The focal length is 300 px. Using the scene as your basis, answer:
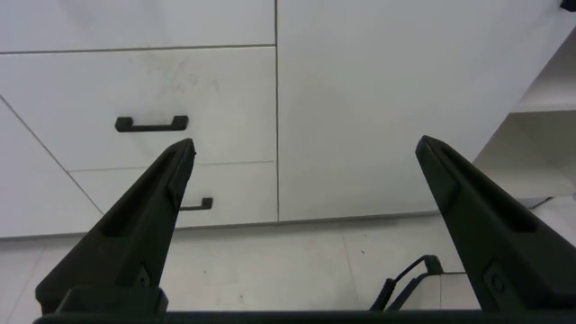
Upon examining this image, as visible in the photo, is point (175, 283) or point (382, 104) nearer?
point (382, 104)

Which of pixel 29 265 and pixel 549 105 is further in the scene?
pixel 29 265

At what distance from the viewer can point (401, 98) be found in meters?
0.45

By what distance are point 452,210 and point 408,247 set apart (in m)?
0.72

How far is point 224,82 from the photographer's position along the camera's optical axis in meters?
0.40

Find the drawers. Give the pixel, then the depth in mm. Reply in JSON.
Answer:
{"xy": [154, 99], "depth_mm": 413}

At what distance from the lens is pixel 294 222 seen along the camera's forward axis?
2.568ft

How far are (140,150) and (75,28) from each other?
19.8 cm

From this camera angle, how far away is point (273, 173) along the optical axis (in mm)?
548

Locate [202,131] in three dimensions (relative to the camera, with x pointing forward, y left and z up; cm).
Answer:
(46.3, 13.1, 5.6)

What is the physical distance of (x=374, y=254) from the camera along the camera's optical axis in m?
0.74

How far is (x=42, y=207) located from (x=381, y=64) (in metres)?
0.67

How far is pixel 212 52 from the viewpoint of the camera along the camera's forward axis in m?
0.37

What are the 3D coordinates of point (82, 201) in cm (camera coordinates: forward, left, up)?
(57.4, 39.8, -6.6)

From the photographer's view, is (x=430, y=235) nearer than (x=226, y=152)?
No

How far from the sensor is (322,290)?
2.234 ft

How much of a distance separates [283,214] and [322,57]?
37.2cm

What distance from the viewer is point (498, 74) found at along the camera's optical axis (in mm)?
429
